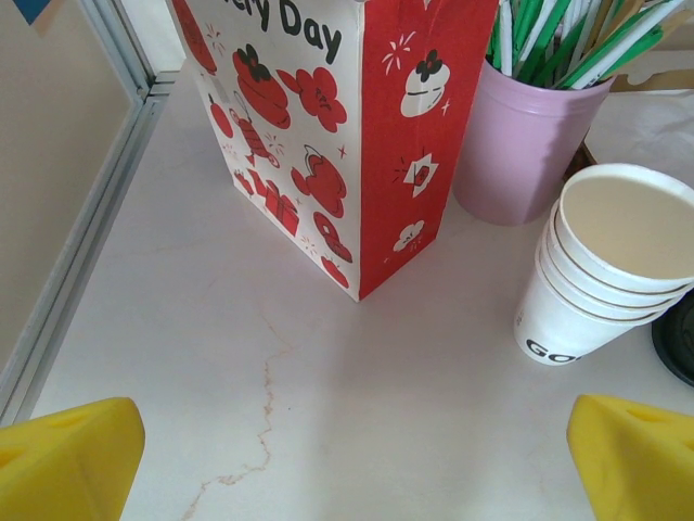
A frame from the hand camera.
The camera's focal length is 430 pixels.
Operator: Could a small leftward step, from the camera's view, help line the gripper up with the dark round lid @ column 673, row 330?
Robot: no
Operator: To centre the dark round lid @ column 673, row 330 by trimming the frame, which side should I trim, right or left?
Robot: left
